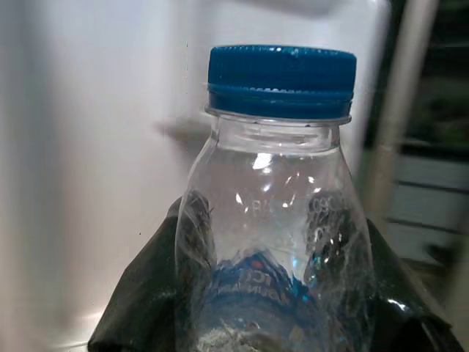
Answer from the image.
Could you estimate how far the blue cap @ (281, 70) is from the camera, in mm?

about 57 mm

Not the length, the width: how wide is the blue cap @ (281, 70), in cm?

about 1.4 cm

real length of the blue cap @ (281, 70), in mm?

about 31 mm

